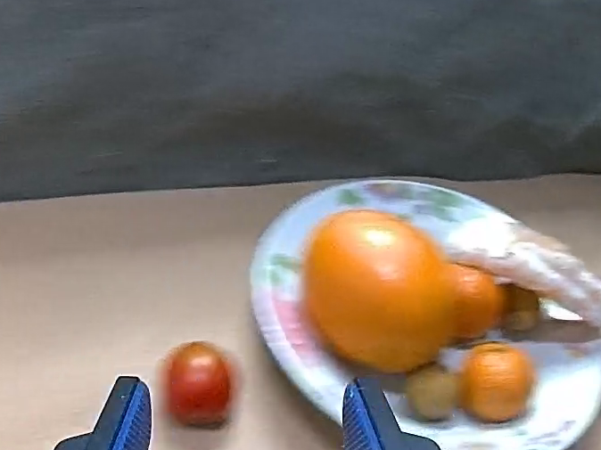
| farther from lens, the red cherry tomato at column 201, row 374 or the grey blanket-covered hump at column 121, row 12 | the grey blanket-covered hump |
